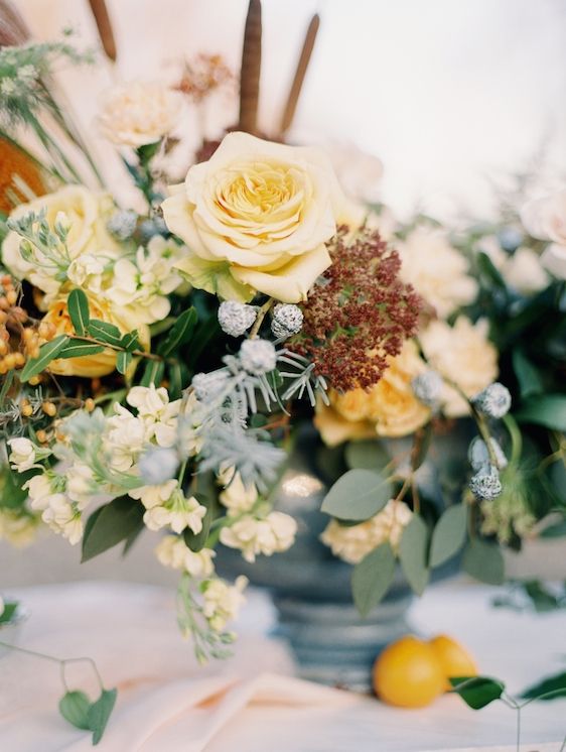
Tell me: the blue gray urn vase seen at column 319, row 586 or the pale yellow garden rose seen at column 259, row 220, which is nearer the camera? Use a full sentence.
Between the blue gray urn vase seen at column 319, row 586 and the pale yellow garden rose seen at column 259, row 220, the one that comes first in depth is the pale yellow garden rose.

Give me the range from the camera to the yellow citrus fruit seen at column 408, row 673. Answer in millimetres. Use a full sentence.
The yellow citrus fruit seen at column 408, row 673 sits 720 mm from the camera.

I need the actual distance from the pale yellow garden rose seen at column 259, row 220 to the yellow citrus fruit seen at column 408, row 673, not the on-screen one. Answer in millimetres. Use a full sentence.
In the real scene, the pale yellow garden rose seen at column 259, row 220 and the yellow citrus fruit seen at column 408, row 673 are separated by 332 mm, point to point.

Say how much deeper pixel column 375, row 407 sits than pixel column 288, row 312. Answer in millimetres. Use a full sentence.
Measured from the camera, pixel column 375, row 407 sits behind pixel column 288, row 312 by 106 mm.

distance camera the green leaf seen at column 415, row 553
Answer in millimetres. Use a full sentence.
The green leaf seen at column 415, row 553 appears at a camera distance of 709 mm.

